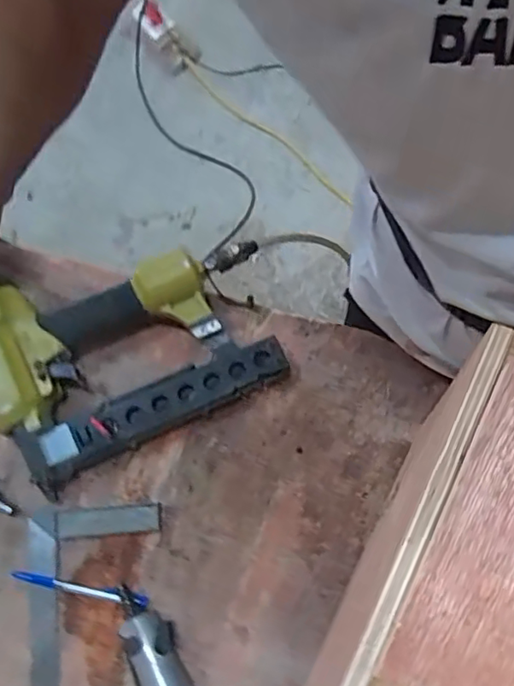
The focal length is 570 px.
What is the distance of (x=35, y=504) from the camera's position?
0.59 meters

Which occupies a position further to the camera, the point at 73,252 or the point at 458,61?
the point at 73,252

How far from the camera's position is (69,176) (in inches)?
60.99

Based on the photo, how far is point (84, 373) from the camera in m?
0.64

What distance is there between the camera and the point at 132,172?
1.63 m

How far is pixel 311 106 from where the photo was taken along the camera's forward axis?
1599 millimetres

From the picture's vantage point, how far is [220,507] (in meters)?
0.58

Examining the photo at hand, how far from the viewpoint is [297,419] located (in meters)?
0.60

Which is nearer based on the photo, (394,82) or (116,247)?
(394,82)

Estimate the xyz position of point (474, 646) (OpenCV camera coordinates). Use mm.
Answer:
(94, 132, 221)

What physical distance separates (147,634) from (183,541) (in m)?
0.10

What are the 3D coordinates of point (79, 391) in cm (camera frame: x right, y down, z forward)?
(-18.9, 5.7, 63.7)

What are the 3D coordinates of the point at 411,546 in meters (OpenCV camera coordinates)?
(0.073, 0.096, 0.251)

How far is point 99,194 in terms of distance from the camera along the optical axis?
1.58m

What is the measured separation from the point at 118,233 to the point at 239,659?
125.7 centimetres

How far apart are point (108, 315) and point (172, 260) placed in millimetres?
97

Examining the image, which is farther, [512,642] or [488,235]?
[488,235]

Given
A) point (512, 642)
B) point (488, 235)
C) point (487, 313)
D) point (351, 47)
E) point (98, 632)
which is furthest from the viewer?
point (98, 632)

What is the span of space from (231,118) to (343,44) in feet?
4.81

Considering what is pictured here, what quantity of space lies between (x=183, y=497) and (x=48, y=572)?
0.15 m

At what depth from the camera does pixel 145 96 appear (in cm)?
167.4

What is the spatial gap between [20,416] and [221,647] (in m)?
0.30

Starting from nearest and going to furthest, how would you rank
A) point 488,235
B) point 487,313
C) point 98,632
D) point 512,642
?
1. point 512,642
2. point 488,235
3. point 487,313
4. point 98,632
